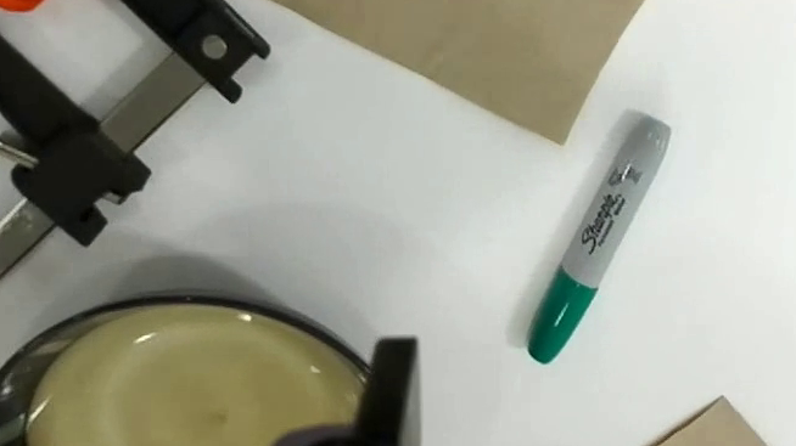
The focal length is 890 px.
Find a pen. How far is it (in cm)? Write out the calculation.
Pixel: (598, 231)
Opposite edges: (536, 360), (656, 119)
Apparent size = sqrt((656 - 536)**2 + (360 - 119)**2) = 269 px
Actual size ~ 13.3 cm
Depth = focal length * actual size / apparent size = 890 * 13.3 / 269 = 44.0 cm
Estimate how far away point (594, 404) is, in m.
0.49
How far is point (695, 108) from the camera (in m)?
0.42
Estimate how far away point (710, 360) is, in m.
0.49
